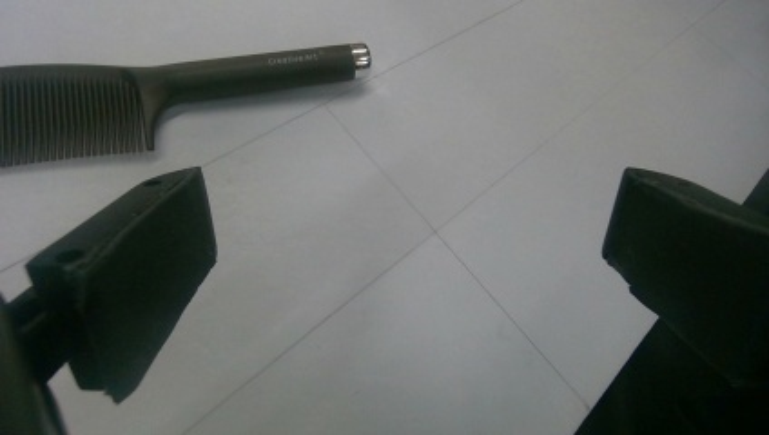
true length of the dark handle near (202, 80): 103 mm.
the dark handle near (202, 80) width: 18 mm.
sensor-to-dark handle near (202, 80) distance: 191 mm.
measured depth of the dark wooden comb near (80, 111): 178 mm.
